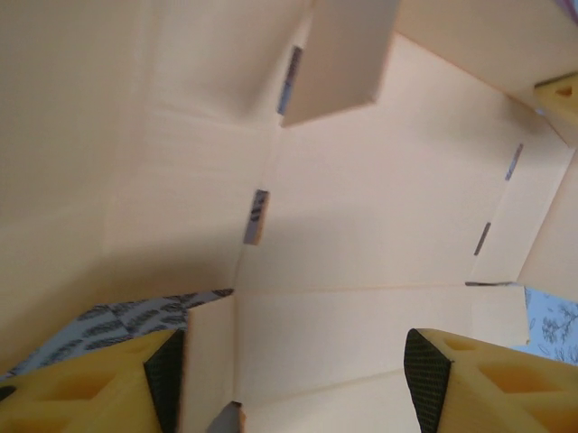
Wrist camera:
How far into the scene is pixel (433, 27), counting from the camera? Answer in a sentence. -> It's 4.7 inches away.
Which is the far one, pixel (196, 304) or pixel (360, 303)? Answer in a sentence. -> Pixel (360, 303), it's more distant.
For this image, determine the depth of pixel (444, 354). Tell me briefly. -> Maybe 2.7 inches.
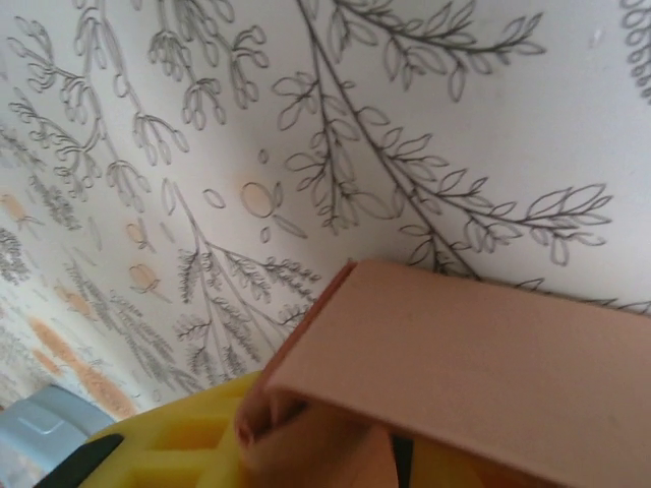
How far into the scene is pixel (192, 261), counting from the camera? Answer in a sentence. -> It's 4.7 inches away.
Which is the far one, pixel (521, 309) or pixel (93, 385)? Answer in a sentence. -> Pixel (93, 385), it's more distant.
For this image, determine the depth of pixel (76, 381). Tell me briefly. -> Maybe 9.3 inches.
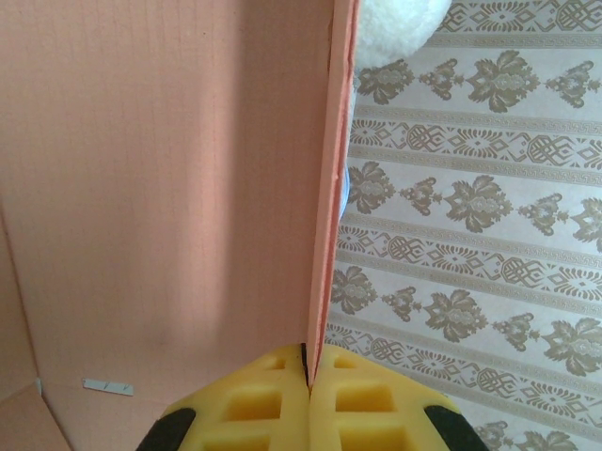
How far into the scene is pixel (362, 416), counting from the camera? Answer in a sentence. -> It's 2.4 inches away.
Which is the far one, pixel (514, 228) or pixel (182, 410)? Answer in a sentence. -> Pixel (514, 228), it's more distant.
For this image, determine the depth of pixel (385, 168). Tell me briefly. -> Maybe 18.6 inches.
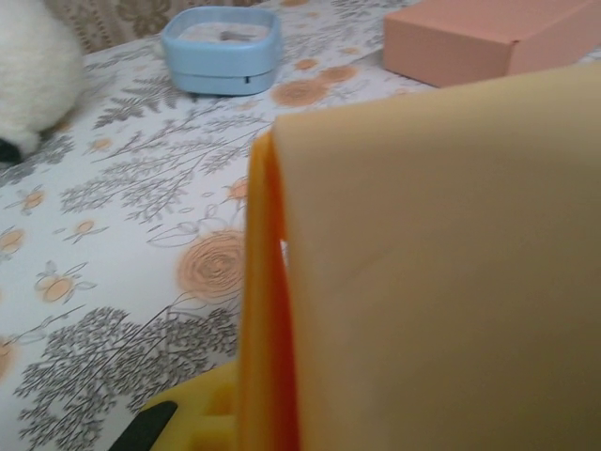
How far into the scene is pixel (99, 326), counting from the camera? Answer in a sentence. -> It's 6.1 inches away.
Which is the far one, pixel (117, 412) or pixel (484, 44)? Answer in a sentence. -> Pixel (484, 44), it's more distant.
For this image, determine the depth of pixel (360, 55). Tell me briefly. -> Maybe 13.0 inches.
